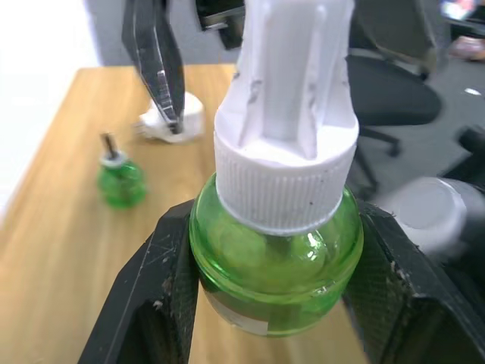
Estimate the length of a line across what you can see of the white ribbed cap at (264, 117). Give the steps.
Real size ≈ 2.7 cm
Endpoints: (215, 117), (355, 117)
Apparent size = 355 - 215 = 140 px
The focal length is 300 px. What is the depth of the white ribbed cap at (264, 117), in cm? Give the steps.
Depth = focal length × real size / apparent size = 300 × 2.7 / 140 = 5.8 cm
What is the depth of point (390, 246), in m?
0.065
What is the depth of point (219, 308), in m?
0.074
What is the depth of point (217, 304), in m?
0.073
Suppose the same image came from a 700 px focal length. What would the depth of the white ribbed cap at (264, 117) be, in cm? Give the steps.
Depth = focal length × real size / apparent size = 700 × 2.7 / 140 = 13.5 cm
